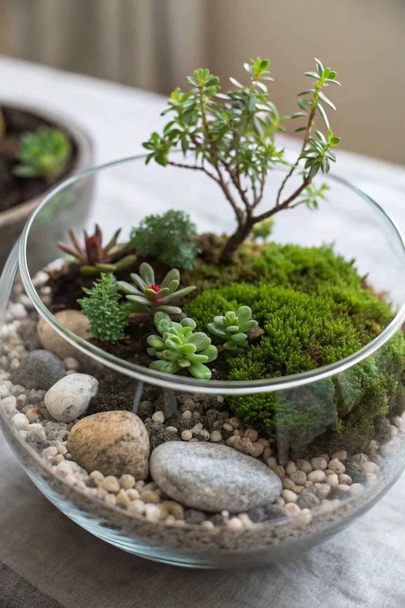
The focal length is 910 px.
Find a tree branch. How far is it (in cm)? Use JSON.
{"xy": [298, 160], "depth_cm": 61.0}
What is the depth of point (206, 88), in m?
0.610
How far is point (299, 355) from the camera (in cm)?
58.3
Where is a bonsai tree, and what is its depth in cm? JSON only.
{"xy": [245, 141], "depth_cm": 64.0}
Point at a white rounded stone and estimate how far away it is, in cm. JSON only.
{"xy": [70, 396], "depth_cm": 57.1}
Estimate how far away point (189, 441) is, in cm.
55.4
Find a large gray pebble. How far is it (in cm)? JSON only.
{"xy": [212, 476], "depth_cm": 53.0}
